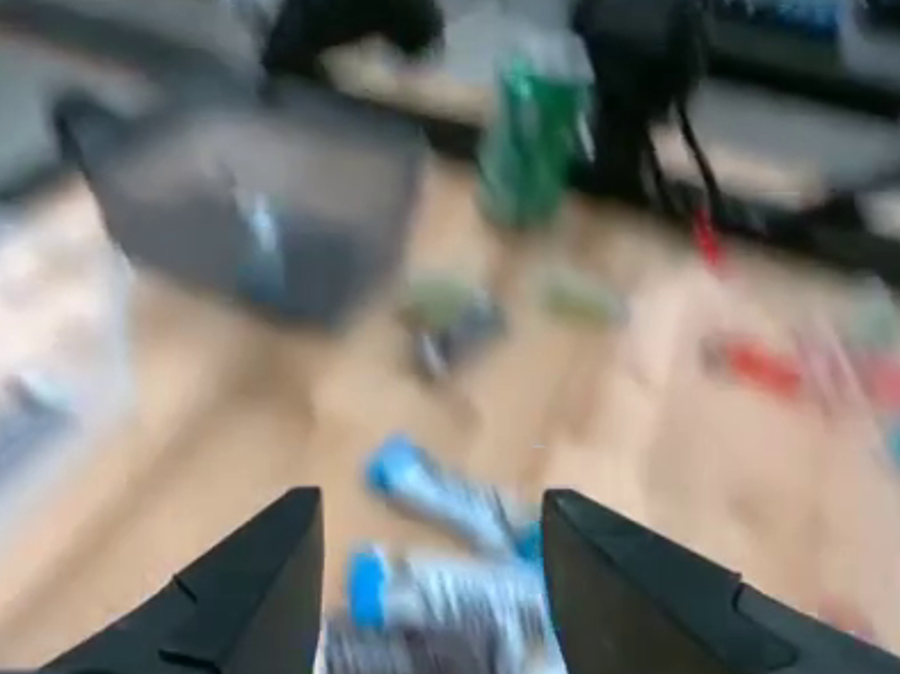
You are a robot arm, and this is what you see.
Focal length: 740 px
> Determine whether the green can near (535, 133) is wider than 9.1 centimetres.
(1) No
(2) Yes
1
